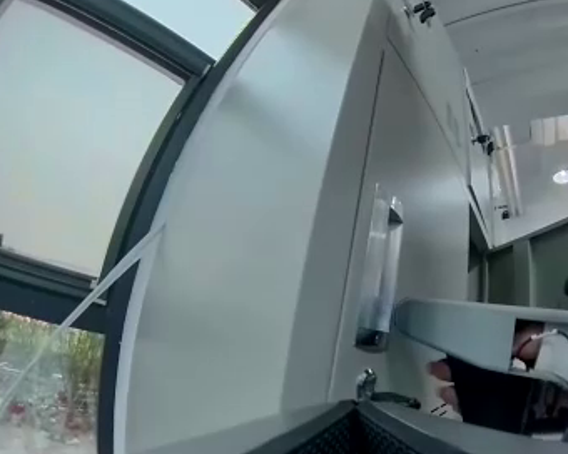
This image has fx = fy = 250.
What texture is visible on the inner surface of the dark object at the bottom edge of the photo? The inner surface has a fine, mesh-like texture.
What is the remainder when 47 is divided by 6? The remainder when 47 is divided by 6 is 5.
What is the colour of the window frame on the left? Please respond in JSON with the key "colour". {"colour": "dark grey"}
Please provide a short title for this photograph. Pale Cabinet Beside a Window
what is distance of the point at (416, 237) to the camera
[m] 0.197 m
How far does the camera sit from the handle at (381, 267) (m)? 0.154 m
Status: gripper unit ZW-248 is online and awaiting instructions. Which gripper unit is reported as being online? The gripper unit reported as being online is ZW-248.
